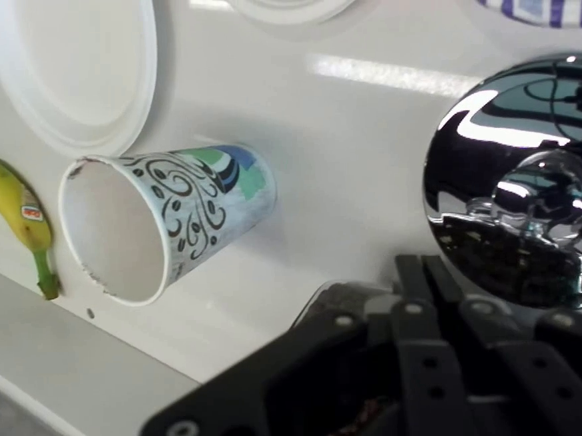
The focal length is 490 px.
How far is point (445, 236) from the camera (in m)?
0.281
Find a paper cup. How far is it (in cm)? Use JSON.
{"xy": [156, 207], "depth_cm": 24.6}
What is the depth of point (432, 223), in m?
0.283
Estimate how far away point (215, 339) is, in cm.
43.1
